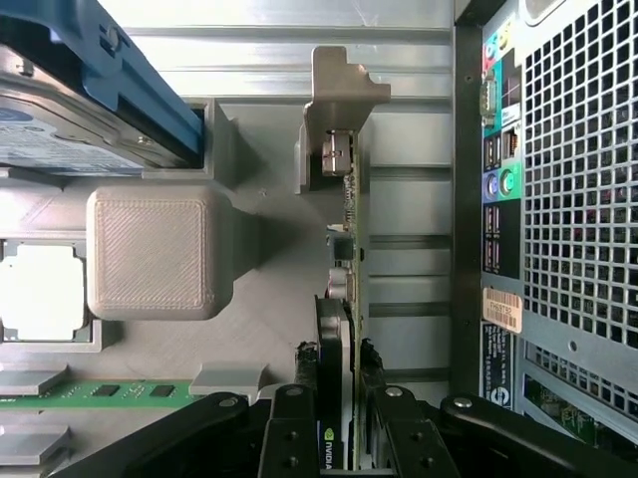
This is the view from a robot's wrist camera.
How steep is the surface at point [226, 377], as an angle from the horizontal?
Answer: Approx. 87 deg
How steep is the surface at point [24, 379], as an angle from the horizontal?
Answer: Approx. 86 deg
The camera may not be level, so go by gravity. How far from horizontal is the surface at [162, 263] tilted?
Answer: Approx. 2 deg
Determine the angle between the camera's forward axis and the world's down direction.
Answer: Approx. 3 deg
